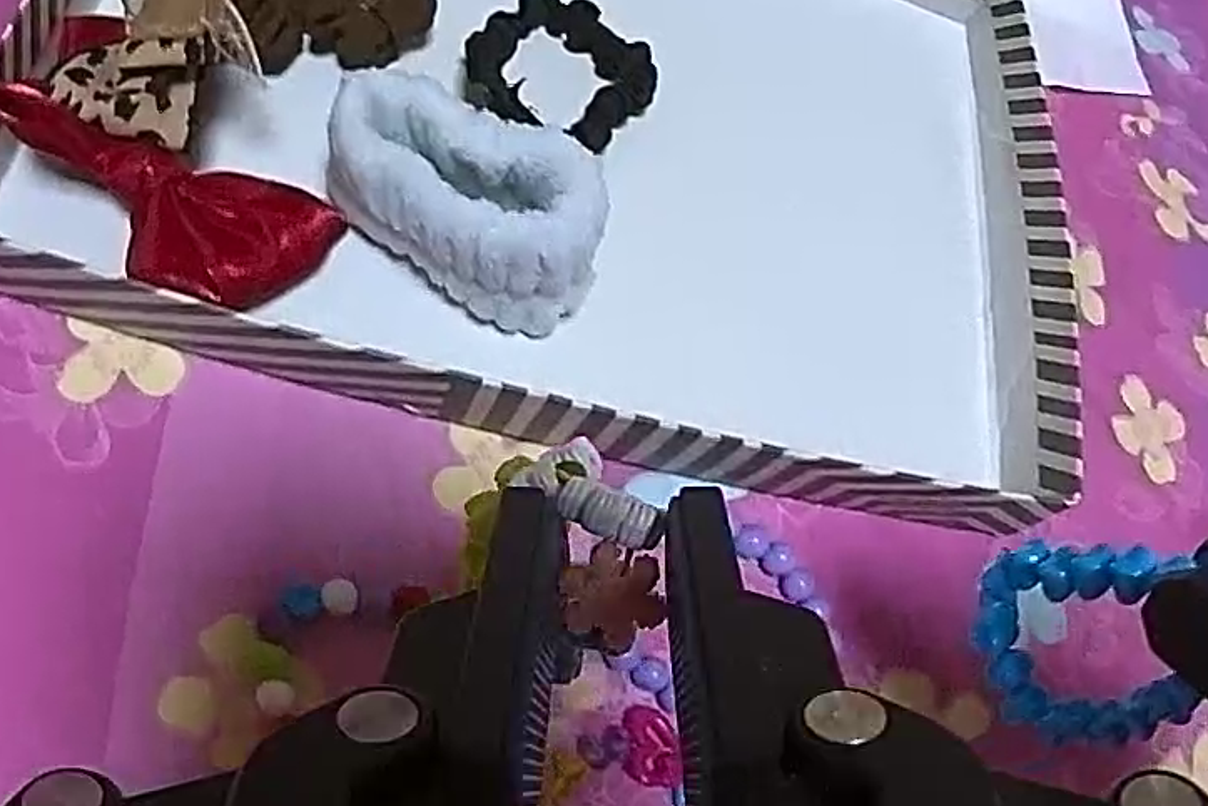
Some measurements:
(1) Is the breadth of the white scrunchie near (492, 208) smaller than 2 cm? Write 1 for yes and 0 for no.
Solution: 0
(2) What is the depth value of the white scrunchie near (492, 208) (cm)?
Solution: ~25.2 cm
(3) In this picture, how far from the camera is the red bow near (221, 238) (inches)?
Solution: ~10.1 in
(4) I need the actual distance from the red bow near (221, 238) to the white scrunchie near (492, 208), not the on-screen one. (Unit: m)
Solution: ~0.074 m
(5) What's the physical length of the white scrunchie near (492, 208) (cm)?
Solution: ~7.3 cm
